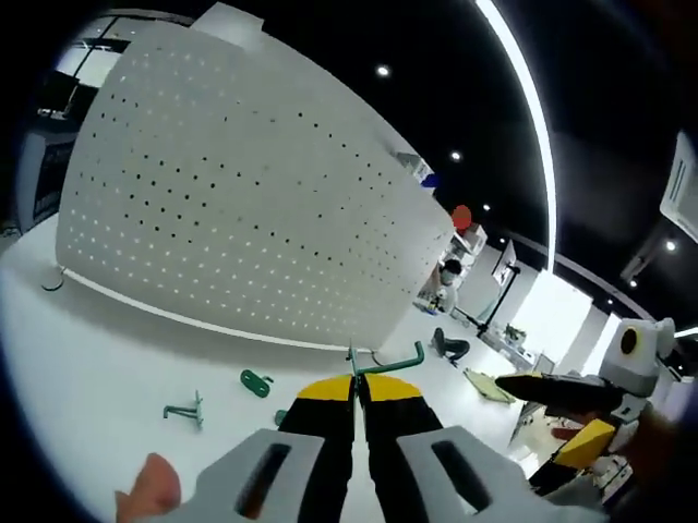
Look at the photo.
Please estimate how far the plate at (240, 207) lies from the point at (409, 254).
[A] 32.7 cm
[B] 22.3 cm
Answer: A
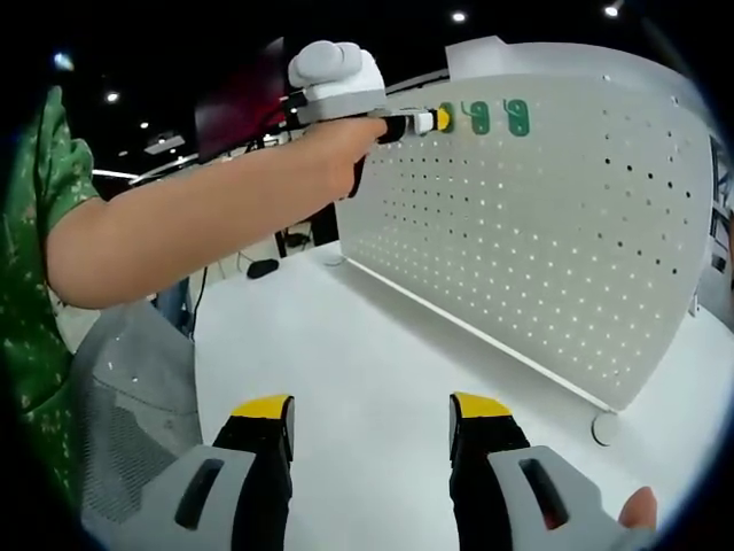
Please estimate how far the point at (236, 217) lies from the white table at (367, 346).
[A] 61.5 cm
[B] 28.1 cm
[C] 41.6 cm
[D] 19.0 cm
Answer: B
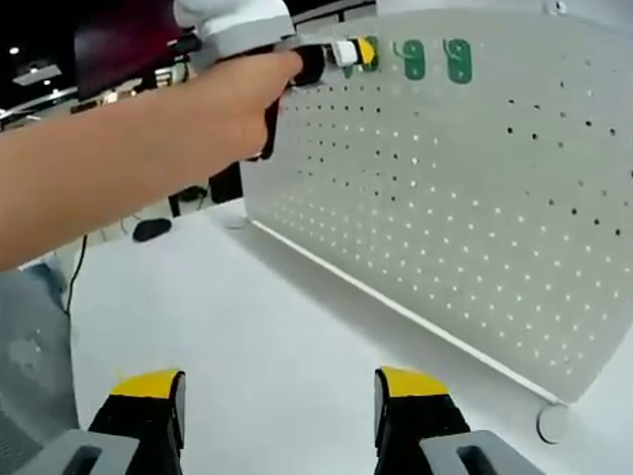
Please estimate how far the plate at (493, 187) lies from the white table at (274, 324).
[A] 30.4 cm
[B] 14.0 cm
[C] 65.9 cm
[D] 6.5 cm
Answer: A
